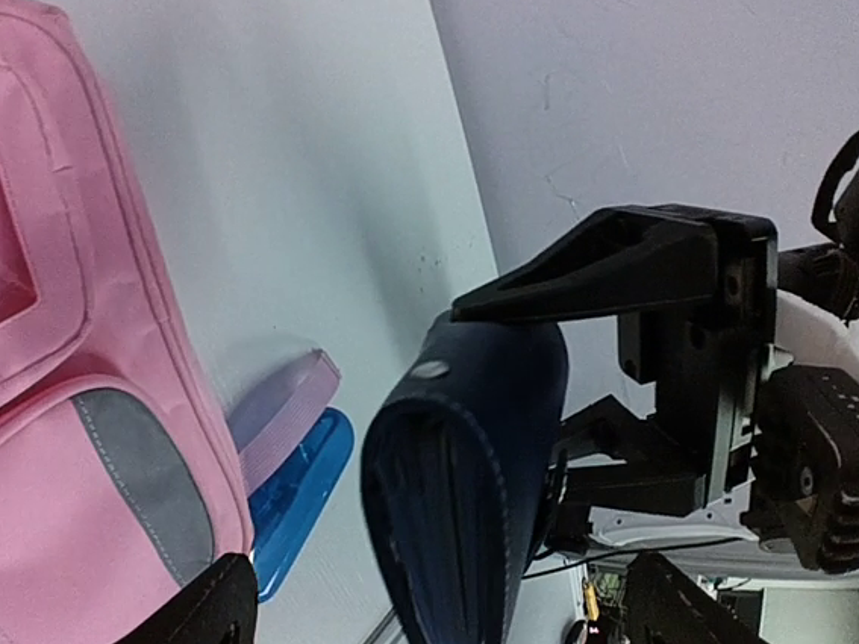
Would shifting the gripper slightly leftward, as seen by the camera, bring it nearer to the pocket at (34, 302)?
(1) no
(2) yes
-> (2) yes
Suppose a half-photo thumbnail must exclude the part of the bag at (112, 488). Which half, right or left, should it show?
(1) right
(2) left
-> (1) right
